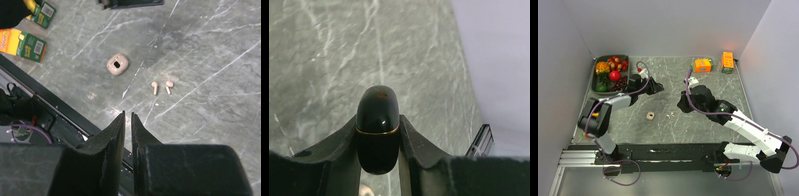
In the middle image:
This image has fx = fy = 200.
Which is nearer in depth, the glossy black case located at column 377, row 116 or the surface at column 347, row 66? the glossy black case located at column 377, row 116
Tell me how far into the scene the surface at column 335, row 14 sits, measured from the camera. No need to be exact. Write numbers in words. two hundred eighty-four millimetres
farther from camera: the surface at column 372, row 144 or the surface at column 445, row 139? the surface at column 445, row 139
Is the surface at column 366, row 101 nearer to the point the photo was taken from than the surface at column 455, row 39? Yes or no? yes
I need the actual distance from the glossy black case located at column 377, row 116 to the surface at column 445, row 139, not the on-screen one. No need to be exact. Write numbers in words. four hundred sixteen millimetres
